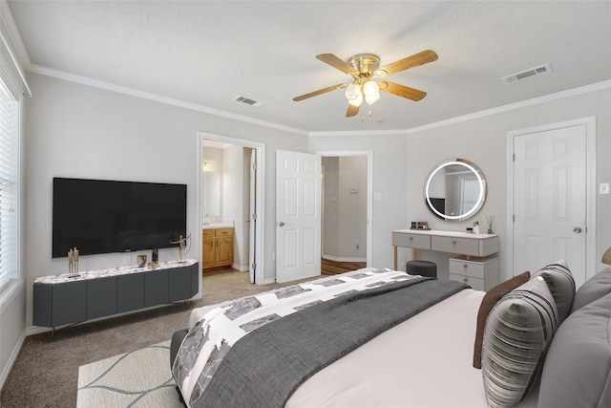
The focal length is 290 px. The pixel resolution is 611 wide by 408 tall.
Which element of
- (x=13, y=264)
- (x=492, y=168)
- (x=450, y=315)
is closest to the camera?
(x=450, y=315)

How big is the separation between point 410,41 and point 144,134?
288 cm

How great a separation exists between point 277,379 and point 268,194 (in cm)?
353

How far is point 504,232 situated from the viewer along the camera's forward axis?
3760mm

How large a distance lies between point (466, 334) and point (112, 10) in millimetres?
2828

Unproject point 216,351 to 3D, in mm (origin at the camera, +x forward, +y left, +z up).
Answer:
(1314, 405, -666)

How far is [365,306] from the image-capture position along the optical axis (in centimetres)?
166

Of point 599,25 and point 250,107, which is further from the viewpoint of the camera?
point 250,107

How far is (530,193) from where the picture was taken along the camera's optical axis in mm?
3539

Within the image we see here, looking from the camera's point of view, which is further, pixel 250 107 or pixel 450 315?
pixel 250 107

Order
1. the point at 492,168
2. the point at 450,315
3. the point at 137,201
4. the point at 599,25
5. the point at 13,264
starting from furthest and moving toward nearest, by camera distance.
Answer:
the point at 492,168
the point at 137,201
the point at 13,264
the point at 599,25
the point at 450,315

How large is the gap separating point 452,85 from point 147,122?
3379 mm

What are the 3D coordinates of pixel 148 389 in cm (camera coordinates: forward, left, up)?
(191, 104, -122)

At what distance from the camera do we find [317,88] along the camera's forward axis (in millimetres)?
3117

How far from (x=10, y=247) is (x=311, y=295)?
2573 mm

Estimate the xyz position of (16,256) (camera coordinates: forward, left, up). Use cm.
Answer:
(245, 244, -44)

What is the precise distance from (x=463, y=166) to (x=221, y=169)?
4.36m

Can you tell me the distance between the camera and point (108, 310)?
108 inches

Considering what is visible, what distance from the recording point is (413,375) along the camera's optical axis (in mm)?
1031

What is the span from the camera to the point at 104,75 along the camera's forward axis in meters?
2.85

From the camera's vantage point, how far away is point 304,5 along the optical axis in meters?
1.84

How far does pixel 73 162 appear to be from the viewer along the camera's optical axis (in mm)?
2877

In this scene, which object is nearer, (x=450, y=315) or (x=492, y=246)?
(x=450, y=315)
